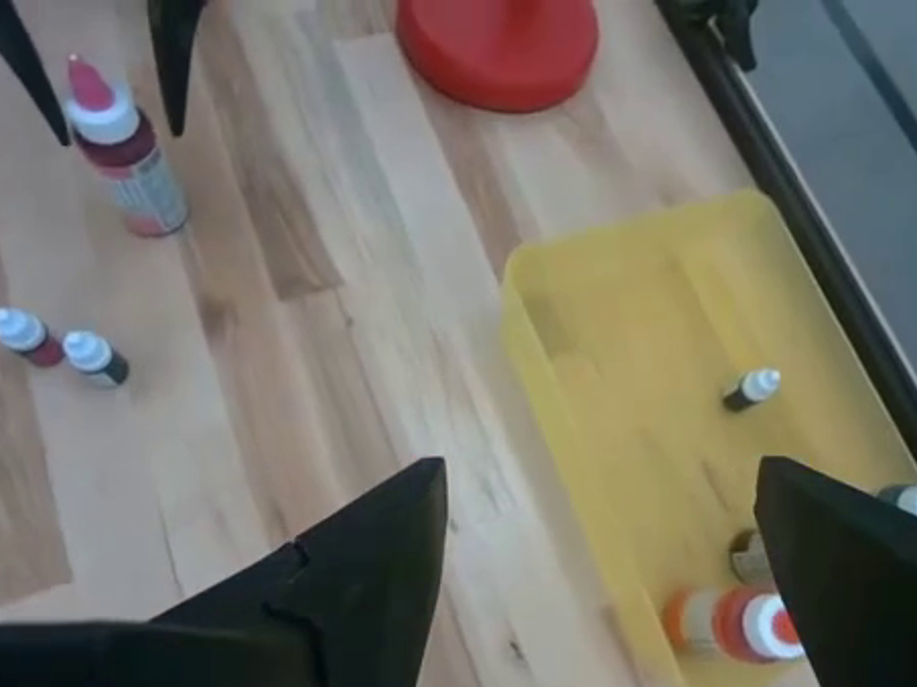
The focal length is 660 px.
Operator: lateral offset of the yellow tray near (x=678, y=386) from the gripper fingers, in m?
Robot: 0.080 m right
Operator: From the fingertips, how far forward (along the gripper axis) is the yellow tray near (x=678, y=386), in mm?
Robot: approximately 304 mm
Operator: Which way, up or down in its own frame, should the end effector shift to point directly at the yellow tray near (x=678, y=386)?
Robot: down
